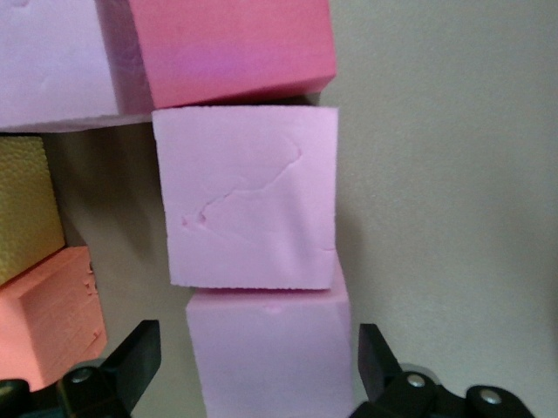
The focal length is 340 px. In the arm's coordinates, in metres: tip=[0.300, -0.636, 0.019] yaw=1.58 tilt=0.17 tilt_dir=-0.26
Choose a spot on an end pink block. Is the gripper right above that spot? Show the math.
End pink block: pixel (272, 348)
Spot straight below the gripper: (260, 340)
Error right in the picture ~ 0.009 m
Error up in the picture ~ 0.021 m (as if seen from straight overhead; perspective puts the point's pixel below the landing spot)
Picture right, in the arm's axes = (cos(yaw), sin(yaw)) = (cos(1.58), sin(1.58)) = (-0.009, 1.000)
Picture up, in the arm's axes = (-sin(yaw), cos(yaw)) = (-1.000, -0.009)
Move = error right * picture right + error up * picture up = 0.009 * (-0.009, 1.000) + 0.021 * (-1.000, -0.009) = (-0.021, 0.009) m
Target = tip + move = (0.300, -0.636) + (-0.021, 0.009) = (0.279, -0.627) m
Length of the move = sqrt((-0.021)**2 + 0.009**2) = 0.023 m
Lined up (within 0.02 m)? 0.023 >= 0.02, so no
